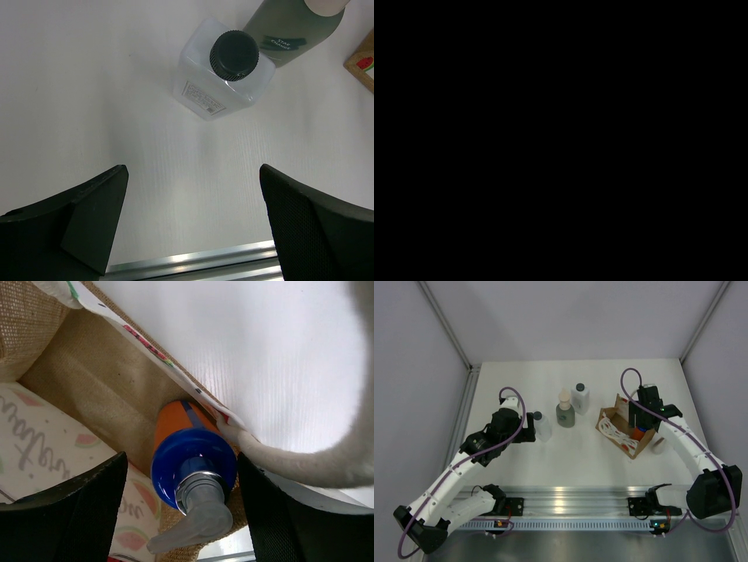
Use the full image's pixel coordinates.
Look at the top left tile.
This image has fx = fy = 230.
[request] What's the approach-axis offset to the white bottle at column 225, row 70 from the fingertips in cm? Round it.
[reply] About 6 cm
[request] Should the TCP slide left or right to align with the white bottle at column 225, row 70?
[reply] Right
